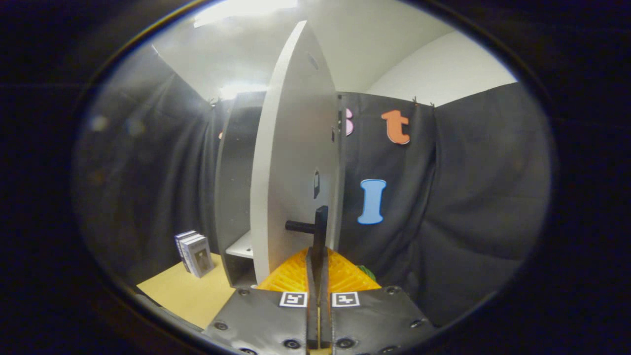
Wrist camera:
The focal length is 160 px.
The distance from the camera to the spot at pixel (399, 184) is 0.893 meters.
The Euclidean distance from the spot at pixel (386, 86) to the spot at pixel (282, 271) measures 2.196 meters.
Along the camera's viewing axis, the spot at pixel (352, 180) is 0.916 meters out.
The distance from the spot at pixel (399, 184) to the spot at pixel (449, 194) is 0.344 meters.
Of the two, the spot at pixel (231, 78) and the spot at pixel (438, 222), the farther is the spot at pixel (231, 78).
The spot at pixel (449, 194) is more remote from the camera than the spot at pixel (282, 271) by 0.630 meters.
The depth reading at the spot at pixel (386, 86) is 1.510 meters.
